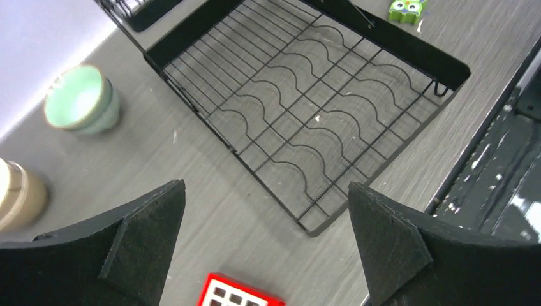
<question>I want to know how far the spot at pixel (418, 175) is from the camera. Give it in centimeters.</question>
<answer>Looks like 36.3 centimeters.</answer>
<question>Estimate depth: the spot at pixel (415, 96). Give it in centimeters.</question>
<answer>Roughly 39.4 centimeters.</answer>
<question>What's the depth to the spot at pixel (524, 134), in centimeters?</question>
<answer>Depth: 35.3 centimeters.</answer>
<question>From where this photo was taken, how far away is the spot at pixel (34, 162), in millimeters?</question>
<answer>It's about 516 millimeters away.</answer>
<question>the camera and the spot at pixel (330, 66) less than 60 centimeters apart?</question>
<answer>yes</answer>
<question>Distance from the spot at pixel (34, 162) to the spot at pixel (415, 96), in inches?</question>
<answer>Around 26.5 inches, point to point.</answer>
